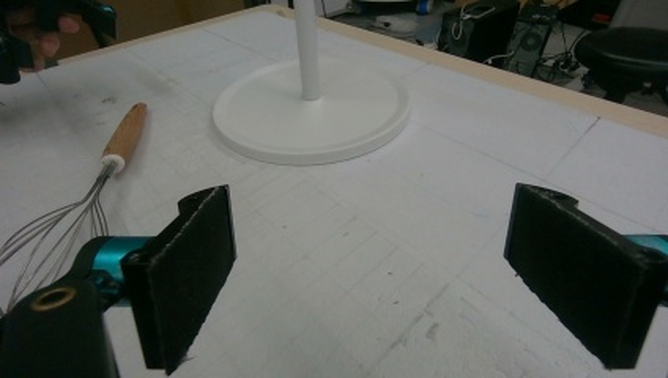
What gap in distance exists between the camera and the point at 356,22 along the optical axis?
2.60 m

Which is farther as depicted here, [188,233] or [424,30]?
[424,30]

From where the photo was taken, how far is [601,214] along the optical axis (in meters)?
0.24

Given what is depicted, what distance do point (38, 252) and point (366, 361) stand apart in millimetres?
236

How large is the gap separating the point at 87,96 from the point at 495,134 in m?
0.47

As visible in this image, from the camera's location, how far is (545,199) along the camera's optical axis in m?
0.08

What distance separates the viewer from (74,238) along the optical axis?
0.25 metres

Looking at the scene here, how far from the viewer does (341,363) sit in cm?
17.4

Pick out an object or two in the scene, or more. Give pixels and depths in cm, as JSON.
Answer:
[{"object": "whisk", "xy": [126, 137], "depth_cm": 31.1}]

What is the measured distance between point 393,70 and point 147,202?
12.56 inches

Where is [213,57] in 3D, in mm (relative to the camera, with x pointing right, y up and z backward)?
(-174, 189, -493)

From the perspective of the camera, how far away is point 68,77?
0.47m

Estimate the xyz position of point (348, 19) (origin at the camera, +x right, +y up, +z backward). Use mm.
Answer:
(118, 1318, -2665)

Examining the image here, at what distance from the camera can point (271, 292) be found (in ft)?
0.68

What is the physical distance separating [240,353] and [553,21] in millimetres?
1730

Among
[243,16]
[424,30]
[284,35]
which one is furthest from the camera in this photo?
[424,30]

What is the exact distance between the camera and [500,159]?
289 mm

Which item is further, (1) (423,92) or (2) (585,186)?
(1) (423,92)
